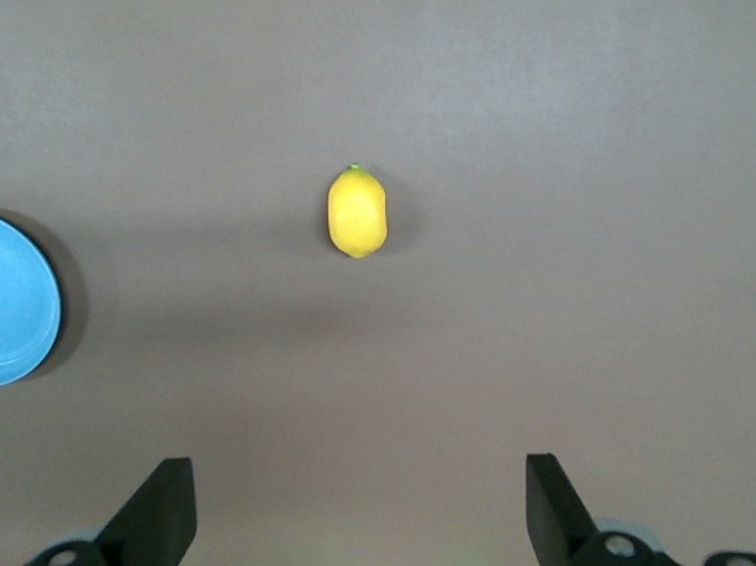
The distance from the fingertips to the yellow lemon is 39 centimetres.
